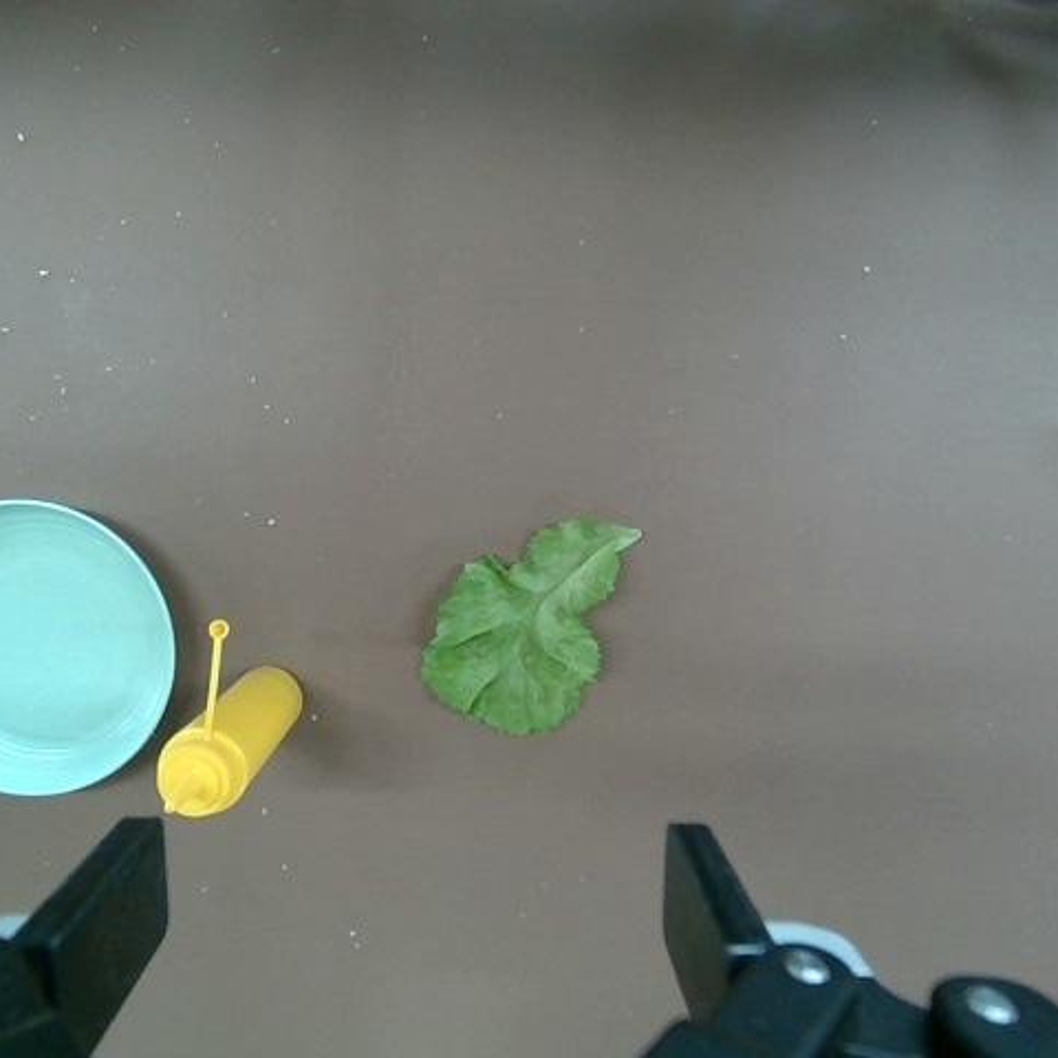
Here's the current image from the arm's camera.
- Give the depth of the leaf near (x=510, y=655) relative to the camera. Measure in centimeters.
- That's 57.3 centimeters.
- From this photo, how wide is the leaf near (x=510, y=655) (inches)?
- 3.9 inches or so.
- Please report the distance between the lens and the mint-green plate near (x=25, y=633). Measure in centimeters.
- Depth: 57.7 centimeters.
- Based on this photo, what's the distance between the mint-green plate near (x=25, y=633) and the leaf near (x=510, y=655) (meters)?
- Looks like 0.330 meters.
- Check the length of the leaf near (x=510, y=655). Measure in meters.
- 0.142 meters or so.
